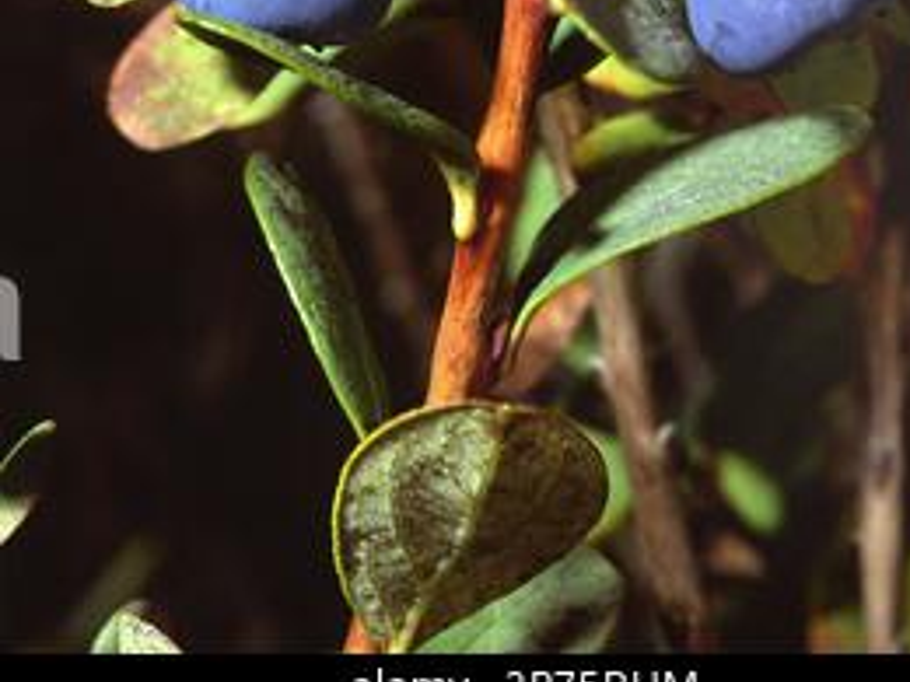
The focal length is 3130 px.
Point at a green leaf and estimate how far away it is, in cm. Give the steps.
Location: (684, 197)
Edges: (516, 288), (862, 113)
Apparent span = √((862 - 516)² + (288 - 113)²) = 388 px
Physical span ≈ 1.5 cm
Distance = focal length × physical span / apparent span = 3130 × 1.5 / 388 = 12.1 cm
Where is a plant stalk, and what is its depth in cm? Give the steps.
Location: (883, 449)
Edges: (880, 652), (890, 229)
Apparent span = √((890 - 880)² + (652 - 229)²) = 423 px
Physical span ≈ 2.0 cm
Distance = focal length × physical span / apparent span = 3130 × 2.0 / 423 = 14.8 cm
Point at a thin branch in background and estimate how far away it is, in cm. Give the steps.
Location: (638, 414)
Edges: (561, 92), (694, 645)
Apparent span = √((694 - 561)² + (645 - 92)²) = 569 px
Physical span ≈ 2.6 cm
Distance = focal length × physical span / apparent span = 3130 × 2.6 / 569 = 14.3 cm
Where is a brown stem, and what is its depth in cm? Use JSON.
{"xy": [505, 110], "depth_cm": 11.8}
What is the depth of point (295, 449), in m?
0.187
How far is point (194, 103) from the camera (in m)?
0.130
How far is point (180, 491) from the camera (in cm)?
18.9
